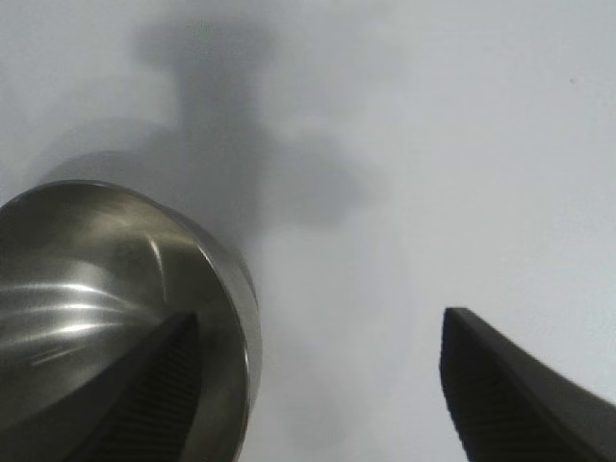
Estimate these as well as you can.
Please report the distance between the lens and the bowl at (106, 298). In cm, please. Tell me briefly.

Roughly 35.1 centimetres from the viewpoint.

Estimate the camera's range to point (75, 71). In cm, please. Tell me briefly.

38.1 centimetres.

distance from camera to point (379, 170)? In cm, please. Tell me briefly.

Point (379, 170) sits about 32.3 centimetres away.

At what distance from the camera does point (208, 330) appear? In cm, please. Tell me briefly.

That's 33.9 centimetres.

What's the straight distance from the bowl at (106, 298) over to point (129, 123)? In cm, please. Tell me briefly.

It's about 12.8 centimetres.

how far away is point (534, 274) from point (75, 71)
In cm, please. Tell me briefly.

About 35.6 centimetres apart.

